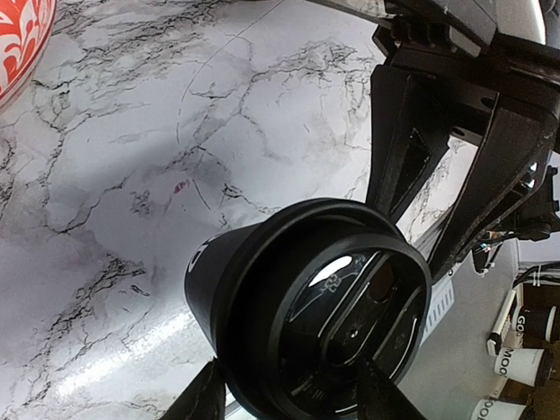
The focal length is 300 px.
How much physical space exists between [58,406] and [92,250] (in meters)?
0.11

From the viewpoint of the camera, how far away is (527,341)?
480 millimetres

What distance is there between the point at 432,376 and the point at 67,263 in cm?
42.5

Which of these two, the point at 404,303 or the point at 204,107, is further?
the point at 204,107

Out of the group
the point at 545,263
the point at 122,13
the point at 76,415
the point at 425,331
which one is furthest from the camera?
the point at 545,263

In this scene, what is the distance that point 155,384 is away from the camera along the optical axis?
6.58 inches

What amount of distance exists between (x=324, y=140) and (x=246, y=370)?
0.668 ft

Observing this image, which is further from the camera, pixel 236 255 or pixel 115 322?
pixel 115 322

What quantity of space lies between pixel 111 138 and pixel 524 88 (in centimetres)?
20.7

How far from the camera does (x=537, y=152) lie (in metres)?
0.07

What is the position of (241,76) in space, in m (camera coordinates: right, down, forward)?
(-0.029, -0.100, 0.212)

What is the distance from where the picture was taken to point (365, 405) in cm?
7.7

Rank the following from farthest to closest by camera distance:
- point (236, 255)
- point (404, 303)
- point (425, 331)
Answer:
point (425, 331), point (404, 303), point (236, 255)

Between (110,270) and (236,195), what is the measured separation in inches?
3.83

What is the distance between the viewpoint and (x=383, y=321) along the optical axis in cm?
10.8

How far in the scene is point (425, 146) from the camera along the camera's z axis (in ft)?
0.45

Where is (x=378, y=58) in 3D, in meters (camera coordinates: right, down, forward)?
(0.109, -0.170, 0.298)

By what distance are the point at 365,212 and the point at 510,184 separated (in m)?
0.05

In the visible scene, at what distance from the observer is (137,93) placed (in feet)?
0.57

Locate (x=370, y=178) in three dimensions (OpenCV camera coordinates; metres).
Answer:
(0.039, -0.014, 0.126)

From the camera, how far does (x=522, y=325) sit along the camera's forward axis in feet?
1.62

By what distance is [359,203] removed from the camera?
0.10 meters

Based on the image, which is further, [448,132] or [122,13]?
[122,13]
